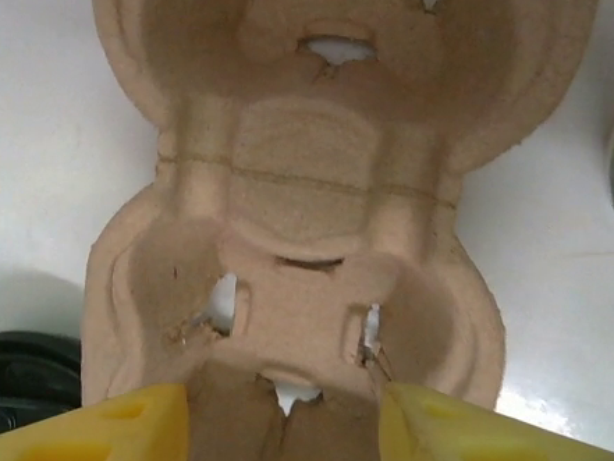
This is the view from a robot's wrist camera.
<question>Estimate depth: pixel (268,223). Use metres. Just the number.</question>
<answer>0.127</answer>
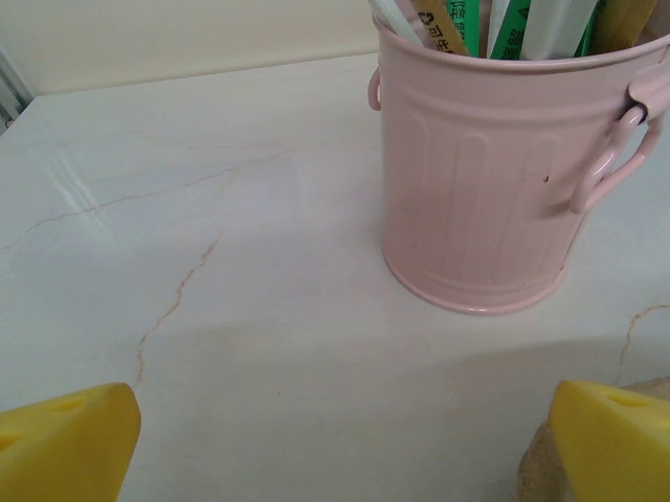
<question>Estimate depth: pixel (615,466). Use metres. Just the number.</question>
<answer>0.073</answer>
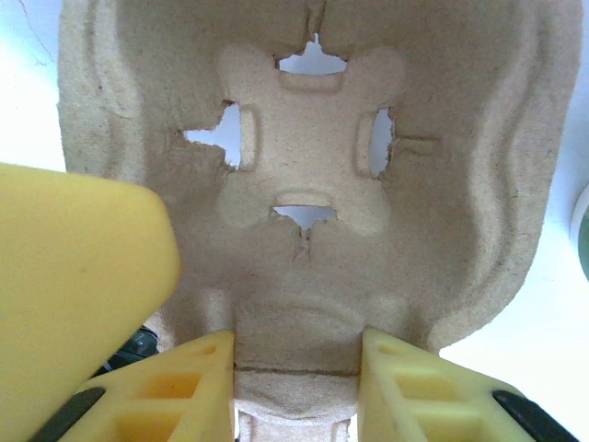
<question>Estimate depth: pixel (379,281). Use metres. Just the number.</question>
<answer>0.094</answer>
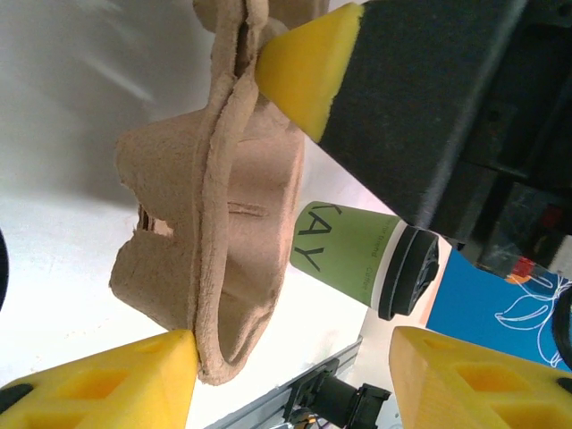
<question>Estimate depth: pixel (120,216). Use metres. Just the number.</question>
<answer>0.166</answer>
